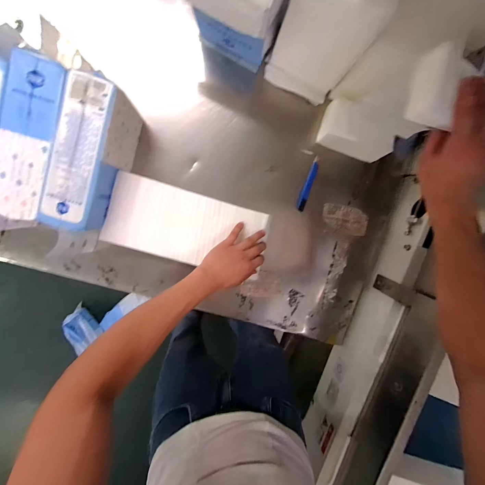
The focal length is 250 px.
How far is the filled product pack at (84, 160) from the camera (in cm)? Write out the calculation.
Edges: (108, 79), (76, 230)
Real size parallel to the image plane ≈ 32.6 cm
Size in the image = √((108 − 76)² + (230 − 79)²) = 154 px
Depth = focal length × real size ÷ size in the image = 250 × 32.6 ÷ 154 = 52.9 cm
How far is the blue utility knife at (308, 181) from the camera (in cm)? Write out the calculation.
Edges: (318, 159), (297, 210)
Real size parallel to the image plane ≈ 14.5 cm
Size in the image = √((318 − 297)² + (210 − 159)²) = 55 px
Depth = focal length × real size ÷ size in the image = 250 × 14.5 ÷ 55 = 65.9 cm
